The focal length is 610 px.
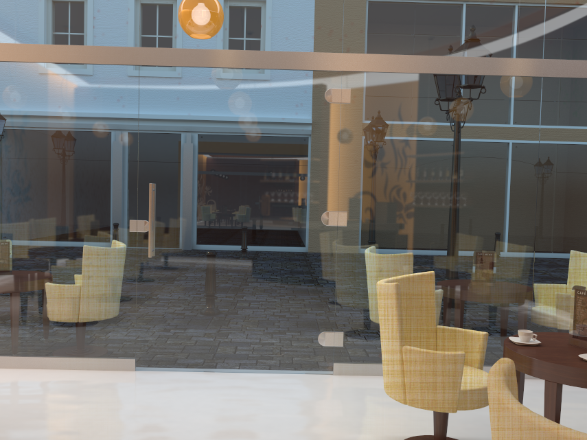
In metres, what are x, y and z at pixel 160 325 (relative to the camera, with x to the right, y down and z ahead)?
(-1.09, 0.87, 5.01)

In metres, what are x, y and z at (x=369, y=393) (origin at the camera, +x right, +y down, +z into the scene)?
(0.58, 1.31, 4.58)

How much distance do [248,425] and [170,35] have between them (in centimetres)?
308

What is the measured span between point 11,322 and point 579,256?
472 cm

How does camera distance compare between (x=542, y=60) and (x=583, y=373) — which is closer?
(x=583, y=373)

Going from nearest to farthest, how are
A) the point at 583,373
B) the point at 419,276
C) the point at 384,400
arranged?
the point at 583,373
the point at 419,276
the point at 384,400

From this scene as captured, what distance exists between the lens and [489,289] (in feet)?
16.6

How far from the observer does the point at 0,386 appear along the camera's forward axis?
453 cm

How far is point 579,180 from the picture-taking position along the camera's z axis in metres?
5.03

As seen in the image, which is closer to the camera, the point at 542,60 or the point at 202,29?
the point at 202,29

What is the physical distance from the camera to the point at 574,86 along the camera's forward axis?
5.00 meters

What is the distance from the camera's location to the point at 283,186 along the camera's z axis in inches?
196

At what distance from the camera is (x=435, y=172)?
5.00 metres

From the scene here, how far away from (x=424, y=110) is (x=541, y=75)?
99 centimetres

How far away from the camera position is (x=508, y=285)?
5050 mm

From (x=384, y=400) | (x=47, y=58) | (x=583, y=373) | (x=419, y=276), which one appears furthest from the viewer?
(x=47, y=58)

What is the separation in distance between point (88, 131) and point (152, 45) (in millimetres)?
864

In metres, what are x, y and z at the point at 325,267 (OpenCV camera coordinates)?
(0.26, 0.39, 5.02)

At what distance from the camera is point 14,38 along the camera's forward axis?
4903mm

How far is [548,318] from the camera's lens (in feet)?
16.6

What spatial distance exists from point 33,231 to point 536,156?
4.16 metres

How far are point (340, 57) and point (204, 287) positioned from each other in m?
2.18

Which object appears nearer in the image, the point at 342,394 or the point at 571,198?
the point at 342,394
